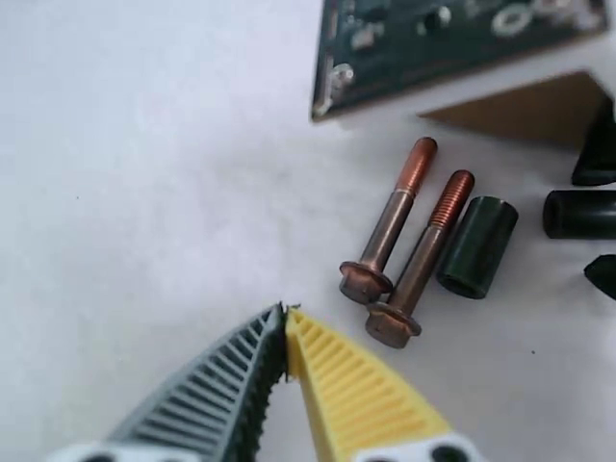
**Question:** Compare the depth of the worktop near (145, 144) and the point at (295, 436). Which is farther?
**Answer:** worktop near (145, 144)

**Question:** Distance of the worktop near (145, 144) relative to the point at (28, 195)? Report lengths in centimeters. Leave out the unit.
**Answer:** 6.0

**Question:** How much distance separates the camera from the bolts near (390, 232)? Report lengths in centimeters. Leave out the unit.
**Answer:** 16.1

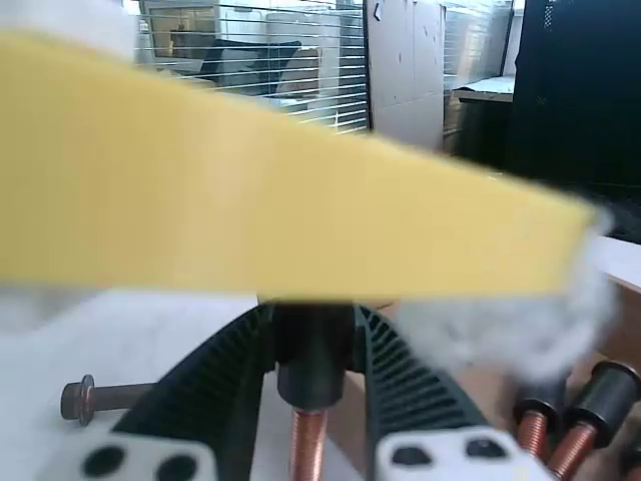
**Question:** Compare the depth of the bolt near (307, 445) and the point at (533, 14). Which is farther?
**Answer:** point at (533, 14)

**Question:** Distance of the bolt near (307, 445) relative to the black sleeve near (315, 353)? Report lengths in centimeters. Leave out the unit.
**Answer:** 3.6

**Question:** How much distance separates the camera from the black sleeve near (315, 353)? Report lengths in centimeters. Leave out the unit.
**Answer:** 11.6

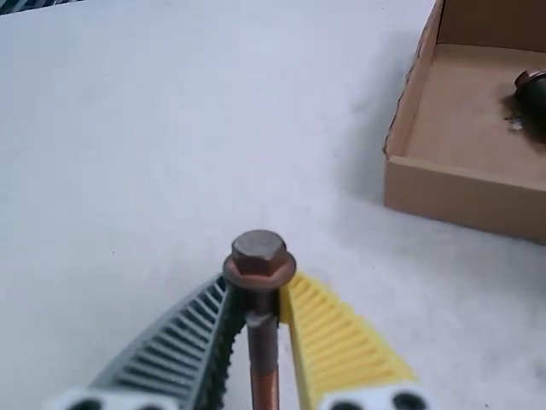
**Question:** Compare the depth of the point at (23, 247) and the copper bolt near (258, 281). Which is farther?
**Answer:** point at (23, 247)

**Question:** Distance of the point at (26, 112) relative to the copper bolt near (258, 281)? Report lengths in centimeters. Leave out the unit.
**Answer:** 30.9

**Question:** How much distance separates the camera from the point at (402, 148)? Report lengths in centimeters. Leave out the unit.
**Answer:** 21.5

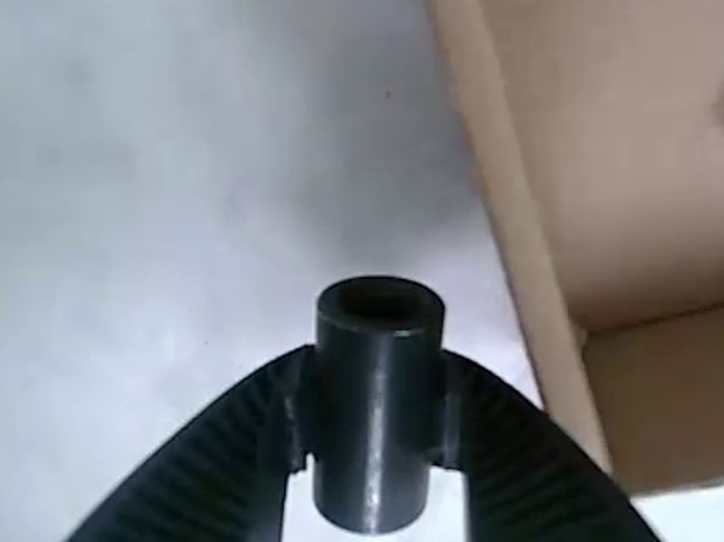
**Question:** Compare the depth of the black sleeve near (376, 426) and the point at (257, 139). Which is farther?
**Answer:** point at (257, 139)

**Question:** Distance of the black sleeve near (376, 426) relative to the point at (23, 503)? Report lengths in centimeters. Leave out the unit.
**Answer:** 10.4

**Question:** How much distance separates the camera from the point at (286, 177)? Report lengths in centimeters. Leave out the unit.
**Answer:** 14.0

